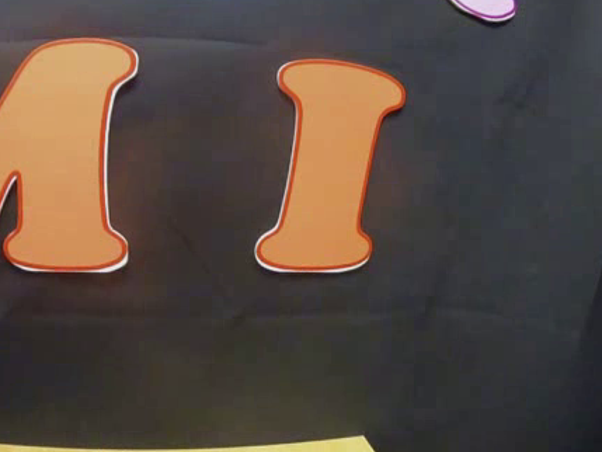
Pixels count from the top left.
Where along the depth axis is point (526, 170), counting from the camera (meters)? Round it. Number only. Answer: 0.62
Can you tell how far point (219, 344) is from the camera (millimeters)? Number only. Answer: 568
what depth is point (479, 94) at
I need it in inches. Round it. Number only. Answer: 22
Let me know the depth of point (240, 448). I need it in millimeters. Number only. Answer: 667
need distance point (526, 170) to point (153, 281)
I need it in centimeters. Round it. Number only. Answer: 56
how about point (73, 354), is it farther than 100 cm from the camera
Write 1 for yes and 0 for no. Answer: 0
